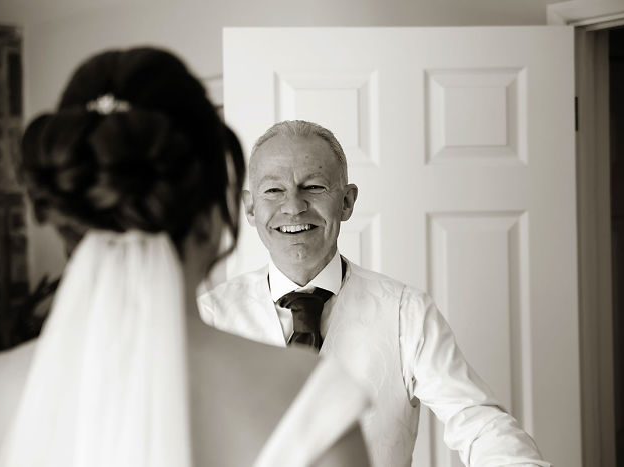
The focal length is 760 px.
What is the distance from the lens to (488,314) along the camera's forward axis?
2.62 meters

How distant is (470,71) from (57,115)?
1.95 meters

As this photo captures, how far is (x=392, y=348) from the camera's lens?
82.1 inches

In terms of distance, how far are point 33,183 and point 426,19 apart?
2.35 m

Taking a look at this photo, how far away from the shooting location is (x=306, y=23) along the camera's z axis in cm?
310

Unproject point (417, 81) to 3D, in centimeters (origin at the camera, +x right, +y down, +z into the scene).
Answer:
(36, -52, 259)

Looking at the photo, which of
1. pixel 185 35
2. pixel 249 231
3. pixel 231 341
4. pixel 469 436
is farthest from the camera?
pixel 185 35

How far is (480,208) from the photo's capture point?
2.62 m

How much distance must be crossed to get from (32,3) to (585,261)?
302cm

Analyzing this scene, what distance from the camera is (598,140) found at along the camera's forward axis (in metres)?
2.87

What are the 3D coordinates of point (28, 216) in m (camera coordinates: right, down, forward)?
(-1.58, -0.09, 4.25)

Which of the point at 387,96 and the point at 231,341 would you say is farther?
the point at 387,96

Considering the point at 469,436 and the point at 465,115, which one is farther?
the point at 465,115

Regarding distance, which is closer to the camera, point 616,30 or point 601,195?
point 601,195

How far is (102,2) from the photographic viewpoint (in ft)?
12.9

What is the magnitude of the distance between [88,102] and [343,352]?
1.34m

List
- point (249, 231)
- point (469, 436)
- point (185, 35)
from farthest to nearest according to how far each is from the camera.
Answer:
point (185, 35) > point (249, 231) > point (469, 436)

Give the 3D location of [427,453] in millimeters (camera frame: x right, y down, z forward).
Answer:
(389, 743, 2578)

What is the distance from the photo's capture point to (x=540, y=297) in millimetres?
2645

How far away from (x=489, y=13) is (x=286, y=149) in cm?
128

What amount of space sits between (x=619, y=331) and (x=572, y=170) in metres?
1.68

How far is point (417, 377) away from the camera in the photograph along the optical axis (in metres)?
2.04

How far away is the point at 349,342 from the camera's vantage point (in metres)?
2.10
